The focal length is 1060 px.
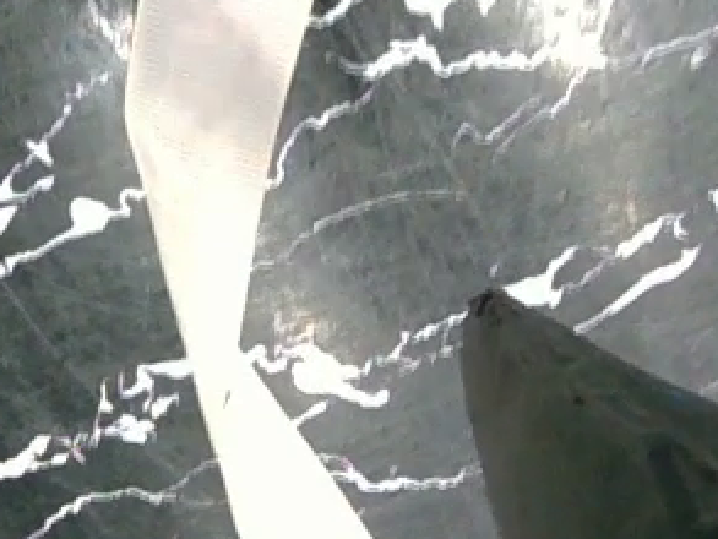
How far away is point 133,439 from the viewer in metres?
0.21

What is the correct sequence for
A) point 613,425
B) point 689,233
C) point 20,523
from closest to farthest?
point 613,425 < point 689,233 < point 20,523

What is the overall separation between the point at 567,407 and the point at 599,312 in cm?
9.1

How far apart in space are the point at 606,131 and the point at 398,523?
0.10m

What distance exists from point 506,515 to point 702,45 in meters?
0.08

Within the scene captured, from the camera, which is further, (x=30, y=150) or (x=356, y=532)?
(x=356, y=532)

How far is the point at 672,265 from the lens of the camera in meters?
0.20

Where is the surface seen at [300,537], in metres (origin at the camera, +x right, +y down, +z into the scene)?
(-0.013, 0.054, 0.221)

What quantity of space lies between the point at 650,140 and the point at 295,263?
0.06m

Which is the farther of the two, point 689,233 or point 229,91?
point 689,233

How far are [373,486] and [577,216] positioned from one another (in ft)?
0.25

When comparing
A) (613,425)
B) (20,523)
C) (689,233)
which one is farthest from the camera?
(20,523)

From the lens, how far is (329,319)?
199 millimetres

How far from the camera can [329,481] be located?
22.7cm

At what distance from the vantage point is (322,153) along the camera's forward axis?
0.18 meters

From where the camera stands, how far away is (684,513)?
0.301 ft

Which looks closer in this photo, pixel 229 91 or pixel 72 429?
pixel 229 91

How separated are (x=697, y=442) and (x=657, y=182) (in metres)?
0.10

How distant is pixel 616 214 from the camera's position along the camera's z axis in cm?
19.1

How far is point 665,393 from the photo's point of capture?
0.11m

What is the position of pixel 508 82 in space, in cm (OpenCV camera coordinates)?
(2.3, -3.0, 17.2)

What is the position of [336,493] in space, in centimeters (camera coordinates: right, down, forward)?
(-0.6, 4.7, 22.9)

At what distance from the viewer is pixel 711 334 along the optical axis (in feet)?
0.70
